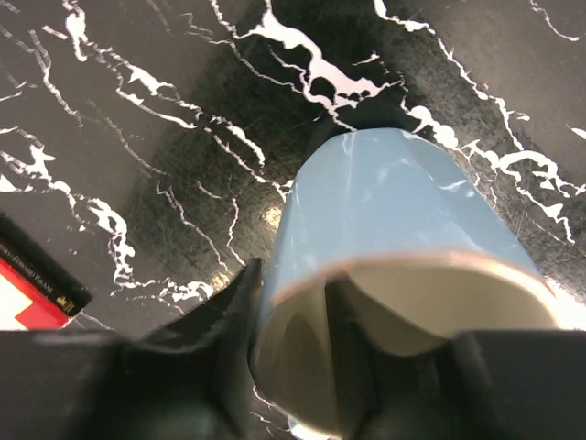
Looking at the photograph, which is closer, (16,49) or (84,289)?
(16,49)

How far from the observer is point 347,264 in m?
0.105

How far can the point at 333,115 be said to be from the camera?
177 millimetres

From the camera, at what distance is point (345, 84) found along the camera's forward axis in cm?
17.0

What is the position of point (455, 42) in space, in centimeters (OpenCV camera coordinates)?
(7.0, -8.0, 15.6)

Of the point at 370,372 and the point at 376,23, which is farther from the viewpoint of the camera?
the point at 376,23

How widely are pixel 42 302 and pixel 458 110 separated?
285mm

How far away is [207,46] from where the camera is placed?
17.0 cm

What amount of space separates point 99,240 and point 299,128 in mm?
151

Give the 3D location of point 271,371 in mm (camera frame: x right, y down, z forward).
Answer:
(-8, 47, 115)

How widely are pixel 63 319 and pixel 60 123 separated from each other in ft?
0.454

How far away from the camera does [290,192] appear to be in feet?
0.601

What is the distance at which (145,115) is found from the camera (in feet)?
0.622

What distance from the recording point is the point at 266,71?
0.172 meters

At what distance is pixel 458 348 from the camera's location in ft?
0.108

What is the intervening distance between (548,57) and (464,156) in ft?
0.171

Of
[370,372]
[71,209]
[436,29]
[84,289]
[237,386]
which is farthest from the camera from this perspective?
[84,289]

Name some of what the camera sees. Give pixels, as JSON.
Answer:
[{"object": "blue cup", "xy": [394, 202]}]
